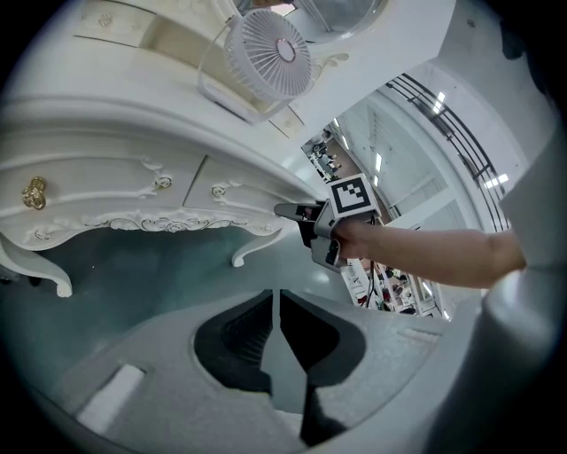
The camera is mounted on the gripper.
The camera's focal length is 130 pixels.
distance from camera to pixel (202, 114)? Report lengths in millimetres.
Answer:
105 mm
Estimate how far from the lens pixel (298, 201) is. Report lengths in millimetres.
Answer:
341 mm
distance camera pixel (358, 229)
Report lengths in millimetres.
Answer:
190 mm
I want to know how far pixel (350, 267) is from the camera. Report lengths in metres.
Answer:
2.936 m
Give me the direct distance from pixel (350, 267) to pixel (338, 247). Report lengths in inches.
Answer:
128.5 in
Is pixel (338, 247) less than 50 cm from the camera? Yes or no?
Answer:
Yes
